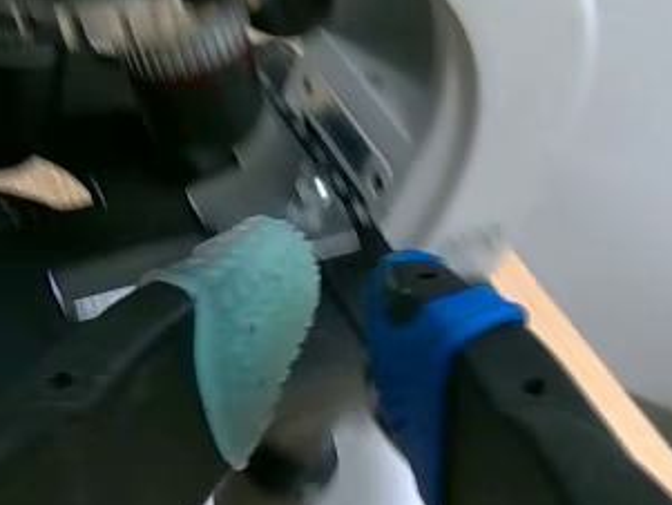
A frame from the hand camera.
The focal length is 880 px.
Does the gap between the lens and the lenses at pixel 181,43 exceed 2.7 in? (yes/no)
Yes.
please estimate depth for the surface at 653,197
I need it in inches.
Approx. 47.9 in.
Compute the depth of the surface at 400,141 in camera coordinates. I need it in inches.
Approx. 9.0 in.
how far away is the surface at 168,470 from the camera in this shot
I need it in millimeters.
Approx. 103 mm.
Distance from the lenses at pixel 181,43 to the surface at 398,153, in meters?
Approx. 0.093 m.
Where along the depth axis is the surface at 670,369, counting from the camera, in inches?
Approx. 55.4 in.
